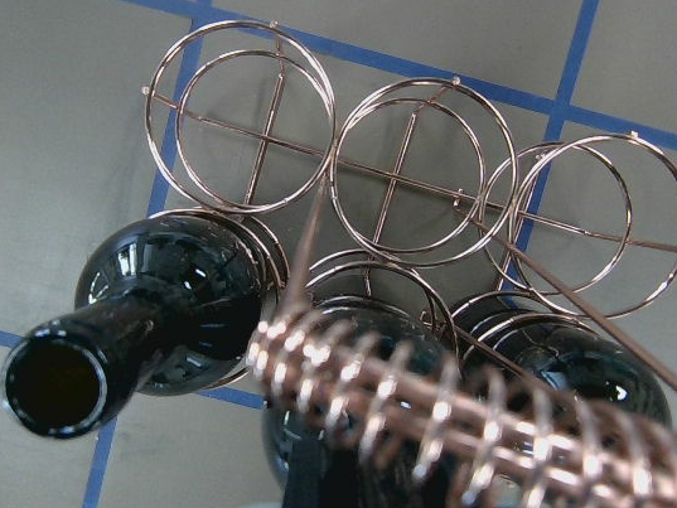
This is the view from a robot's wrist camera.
Now find how far the spot at <546, 30> is from the spot at <546, 125>. Report lengths in millimeters.
about 58 millimeters
Which one's nearer, the spot at <546, 30> or the spot at <422, 477>?
the spot at <422, 477>
What is the true 3D distance from the spot at <586, 105> to the spot at <522, 95>? Report lengths in millimeters.
about 42 millimeters
How long would a straight line from the spot at <422, 477> to the spot at <532, 502> be? Report lengths in millimeters.
about 27 millimeters
Quick one: depth of the spot at <318, 193>? Report lengths in millimeters.
about 358 millimeters
The spot at <586, 105> is less than 700 millimeters from camera, true?
yep
200 millimeters — is the spot at <532, 502> closer than that to the camera?
yep
